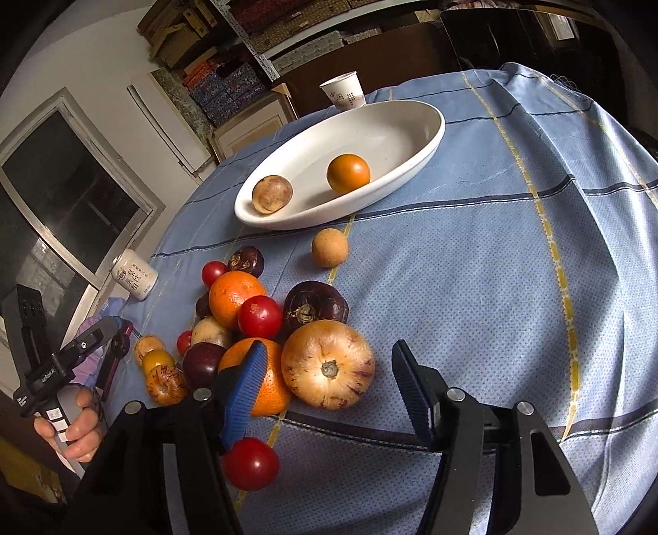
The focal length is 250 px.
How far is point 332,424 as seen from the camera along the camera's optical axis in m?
0.122

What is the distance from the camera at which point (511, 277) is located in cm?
11.9

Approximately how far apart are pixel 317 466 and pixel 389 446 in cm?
4.1

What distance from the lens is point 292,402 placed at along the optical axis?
14.0 centimetres

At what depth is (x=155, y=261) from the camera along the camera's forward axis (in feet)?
1.460

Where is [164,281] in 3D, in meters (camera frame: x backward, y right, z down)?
(-0.362, -0.281, 0.001)

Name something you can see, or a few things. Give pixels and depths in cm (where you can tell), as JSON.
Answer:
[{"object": "white plate", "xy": [427, 142]}, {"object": "big striped fruit", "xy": [327, 363], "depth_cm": 11.4}]

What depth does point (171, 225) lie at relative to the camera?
51.8cm

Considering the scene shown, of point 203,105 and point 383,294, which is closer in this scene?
point 383,294

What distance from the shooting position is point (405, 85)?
38.6 centimetres

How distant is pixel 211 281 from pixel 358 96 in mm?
393

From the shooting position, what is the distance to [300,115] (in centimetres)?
114.9

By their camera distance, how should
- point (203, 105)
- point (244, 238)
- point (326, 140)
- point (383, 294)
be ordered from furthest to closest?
point (203, 105), point (326, 140), point (244, 238), point (383, 294)

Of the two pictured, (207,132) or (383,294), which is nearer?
(383,294)

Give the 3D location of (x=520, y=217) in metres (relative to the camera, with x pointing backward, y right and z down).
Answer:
(-0.136, 0.131, -0.044)

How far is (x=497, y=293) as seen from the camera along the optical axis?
0.120m

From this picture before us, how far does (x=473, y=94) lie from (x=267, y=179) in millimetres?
356

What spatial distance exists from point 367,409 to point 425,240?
11.6 centimetres
